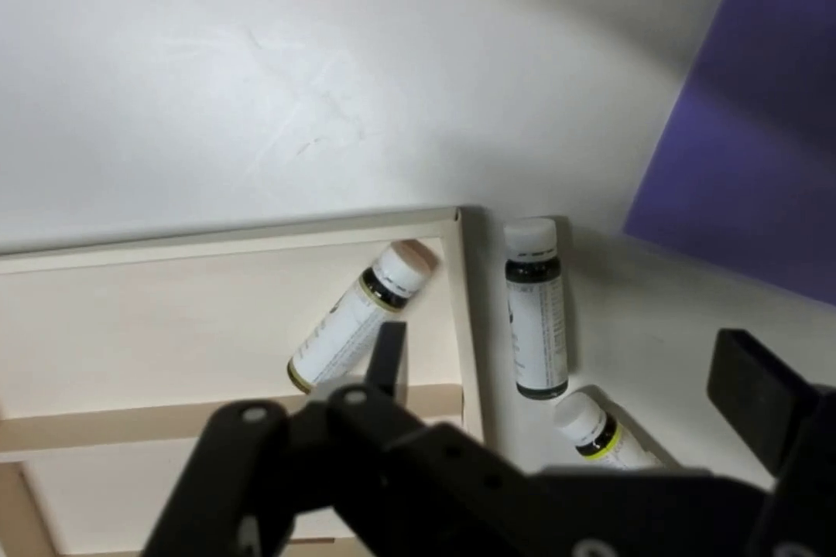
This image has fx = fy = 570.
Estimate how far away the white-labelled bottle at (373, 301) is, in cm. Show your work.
True size ≈ 8.5 cm
Edge pixels: (299, 389), (423, 244)
Apparent size = √((423 - 299)² + (389 - 244)²) = 191 px
Depth = focal length · true size / apparent size = 570 · 8.5 / 191 = 25.4 cm
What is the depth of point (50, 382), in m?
0.283
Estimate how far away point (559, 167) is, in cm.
24.1
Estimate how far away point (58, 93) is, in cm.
23.8
